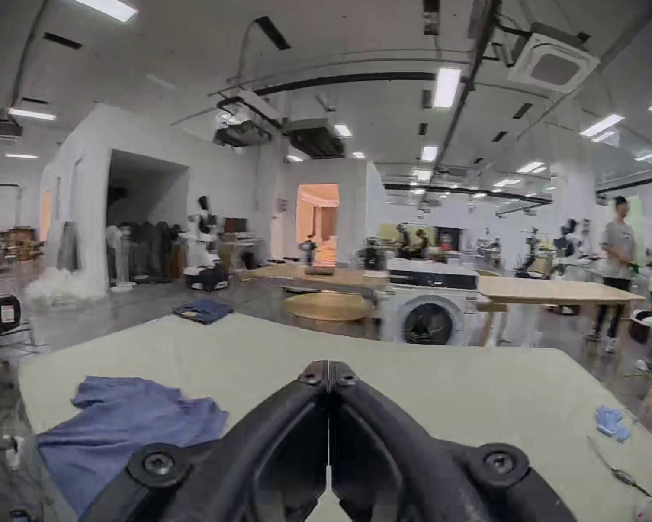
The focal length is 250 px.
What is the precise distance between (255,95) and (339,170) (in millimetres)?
3312

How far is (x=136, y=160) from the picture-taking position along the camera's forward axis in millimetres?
3505

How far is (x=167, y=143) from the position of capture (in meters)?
3.798

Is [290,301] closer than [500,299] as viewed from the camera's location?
No

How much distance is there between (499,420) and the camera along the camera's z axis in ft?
1.552

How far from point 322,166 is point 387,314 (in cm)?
581.6

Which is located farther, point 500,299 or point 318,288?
point 318,288

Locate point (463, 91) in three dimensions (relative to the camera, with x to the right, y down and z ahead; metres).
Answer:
(2.341, -2.860, 3.092)

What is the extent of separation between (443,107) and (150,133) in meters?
5.338

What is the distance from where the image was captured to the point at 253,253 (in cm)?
593.8

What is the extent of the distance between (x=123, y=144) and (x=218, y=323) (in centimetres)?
406.8

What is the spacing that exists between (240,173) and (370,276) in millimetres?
5557

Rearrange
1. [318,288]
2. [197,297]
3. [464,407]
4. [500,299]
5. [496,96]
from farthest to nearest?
[496,96], [197,297], [318,288], [500,299], [464,407]

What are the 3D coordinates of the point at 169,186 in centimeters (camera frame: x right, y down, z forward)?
(-350.8, -164.5, 463.9)

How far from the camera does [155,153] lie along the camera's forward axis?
11.692 ft

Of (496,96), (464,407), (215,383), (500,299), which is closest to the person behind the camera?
(464,407)

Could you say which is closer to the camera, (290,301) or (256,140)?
(290,301)

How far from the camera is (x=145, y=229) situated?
381.6cm

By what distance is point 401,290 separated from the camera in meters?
1.448

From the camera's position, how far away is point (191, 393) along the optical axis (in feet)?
1.876

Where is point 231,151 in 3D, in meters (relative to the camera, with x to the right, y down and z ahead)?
(-2.430, -2.781, 5.591)

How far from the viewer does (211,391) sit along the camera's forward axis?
60.2 centimetres

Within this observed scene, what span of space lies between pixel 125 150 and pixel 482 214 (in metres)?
9.438
